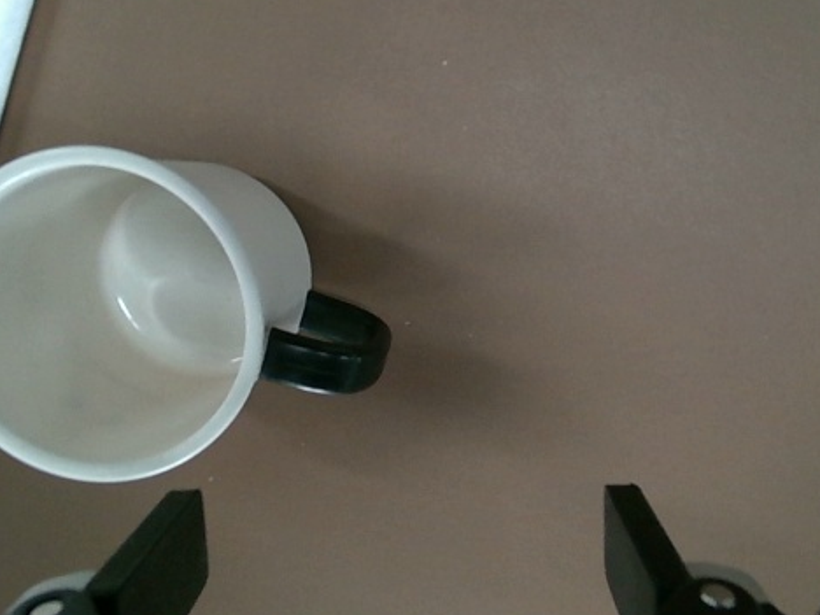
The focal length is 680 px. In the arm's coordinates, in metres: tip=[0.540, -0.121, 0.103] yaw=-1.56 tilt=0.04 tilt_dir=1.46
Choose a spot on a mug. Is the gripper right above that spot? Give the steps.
Mug: pixel (98, 309)
Spot straight below the gripper: (431, 368)
Offset right in the picture: about -0.131 m
Offset up in the picture: about 0.026 m
Picture right, in the arm's axes = (cos(yaw), sin(yaw)) = (cos(-1.56), sin(-1.56)) = (0.011, -1.000)
Picture up, in the arm's axes = (-sin(yaw), cos(yaw)) = (1.000, 0.011)
Move = offset right * picture right + offset up * picture up = -0.131 * (0.011, -1.000) + 0.026 * (1.000, 0.011) = (0.025, 0.131) m
New position = tip + move = (0.540, -0.121) + (0.025, 0.131) = (0.565, 0.010) m
Distance to move = sqrt(0.025^2 + 0.131^2) = 0.133 m
Lined up (within 0.02 m)? 0.133 >= 0.02, so no
